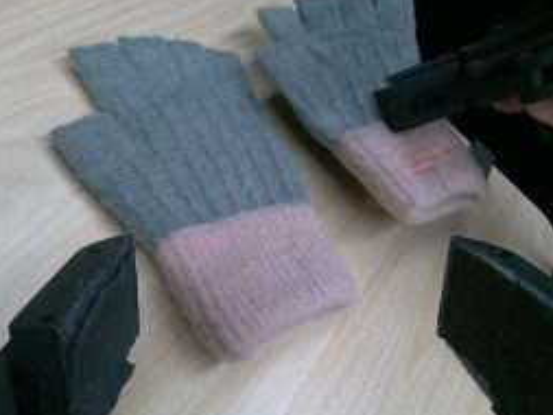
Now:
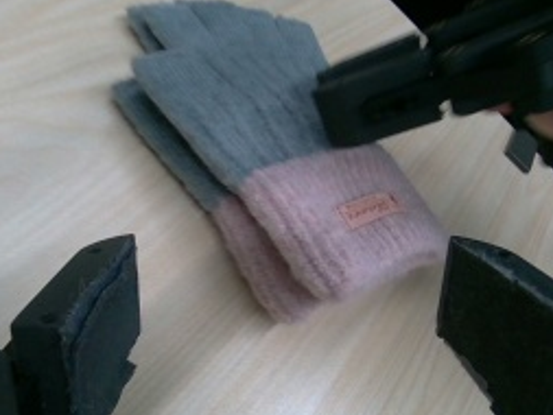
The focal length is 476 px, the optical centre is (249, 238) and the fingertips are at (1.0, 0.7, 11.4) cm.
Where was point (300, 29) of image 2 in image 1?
[228, 60]
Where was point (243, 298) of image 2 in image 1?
[189, 337]
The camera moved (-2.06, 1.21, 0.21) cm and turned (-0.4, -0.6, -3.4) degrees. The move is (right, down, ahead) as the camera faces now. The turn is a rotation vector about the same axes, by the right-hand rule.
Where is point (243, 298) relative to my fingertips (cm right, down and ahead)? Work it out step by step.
In image 1: (189, 337)
Lens distortion: small
Without the rotation = (189, 337) rotated by (0.4, 0.6, 3.4) degrees = (188, 330)
Disparity in x = 188 - 243 = -55 px
Pixels from centre = 188 - 249 = -61 px
Depth = (focal length × move right - pixels from centre × move ahead) / disparity = (476 × (-2.06) - (-61) × 0.21) / (-55) = (-980.56 - (-12.81)) / (-55) = -967.75 / (-55) = 17.6 cm
Right of the camera = (x - centre x) × depth / focal length = (243 - 249) × 17.6 / 476 = -0.2 cm
Down from the camera = (y - centre y) × depth / focal length = (298 - 238) × 17.6 / 476 = 2.2 cm
From the fingertips = (right, down, depth) - fingertips = (-0.2, 2.2, 17.6) - (1.0, 0.7, 11.4) = (-1.2, 1.5, 6.2) cm
If I closed now, would that point be between the fingertips? no
